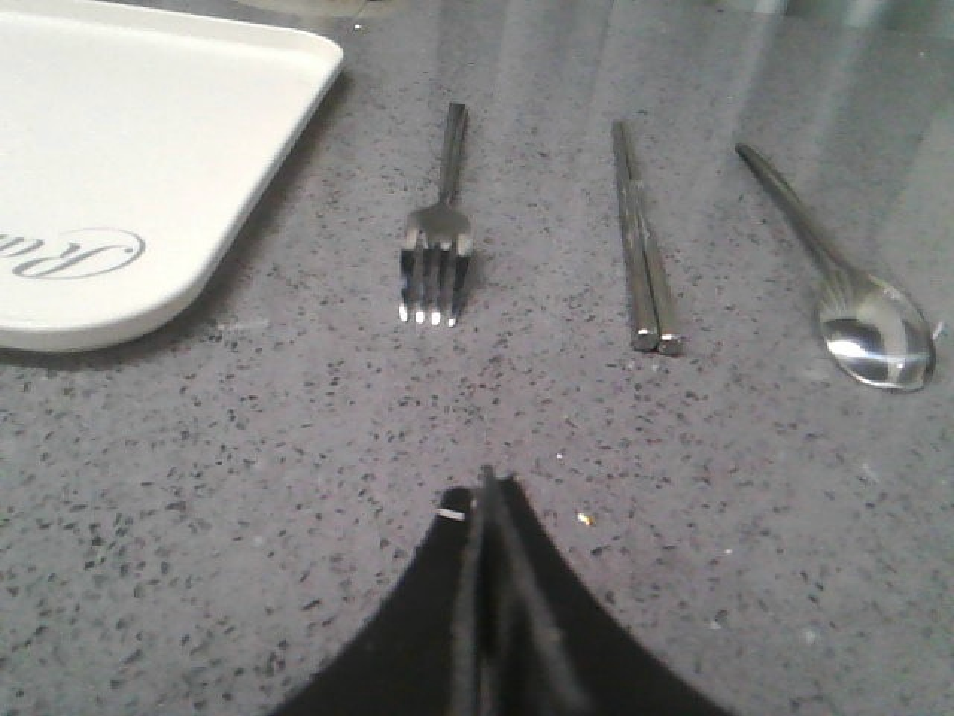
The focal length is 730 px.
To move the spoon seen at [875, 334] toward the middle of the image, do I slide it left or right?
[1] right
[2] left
2
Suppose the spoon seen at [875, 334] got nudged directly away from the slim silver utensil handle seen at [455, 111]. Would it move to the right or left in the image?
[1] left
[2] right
2
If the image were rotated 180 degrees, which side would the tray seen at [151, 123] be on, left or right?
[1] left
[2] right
2
